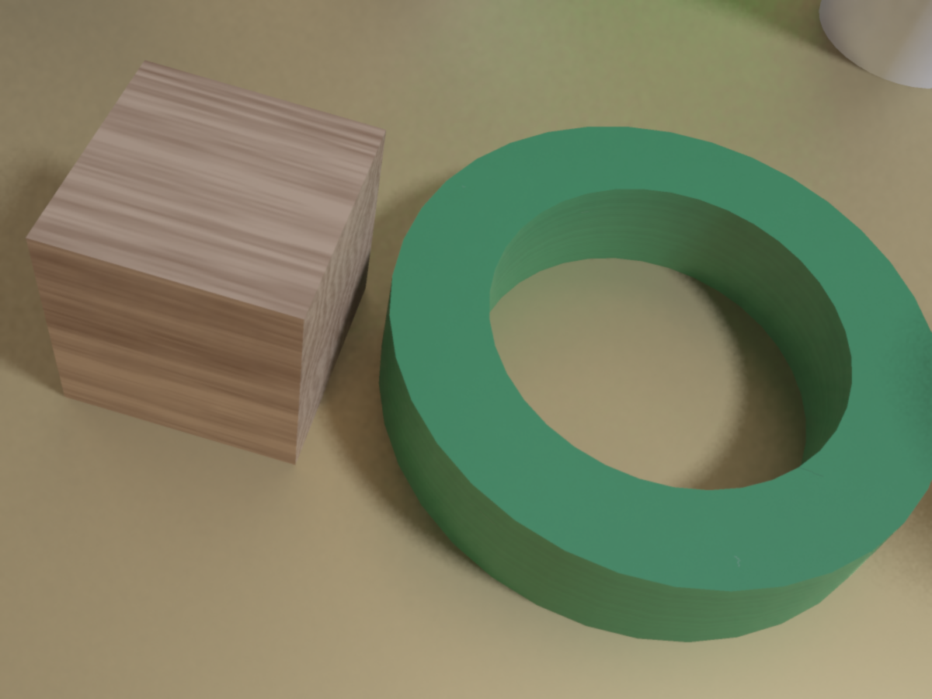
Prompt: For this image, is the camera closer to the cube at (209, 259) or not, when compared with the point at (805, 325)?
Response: Yes

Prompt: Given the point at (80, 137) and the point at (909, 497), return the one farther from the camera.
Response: That's the point at (80, 137).

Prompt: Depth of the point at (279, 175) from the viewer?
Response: It's roughly 20.4 cm from the lens.

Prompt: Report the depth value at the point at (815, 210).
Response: 25.6 cm from the camera.

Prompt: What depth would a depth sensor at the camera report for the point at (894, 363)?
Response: Estimated at 23.3 cm.

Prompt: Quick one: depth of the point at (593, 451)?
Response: I'd estimate 23.8 cm.

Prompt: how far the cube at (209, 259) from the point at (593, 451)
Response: 9.2 cm

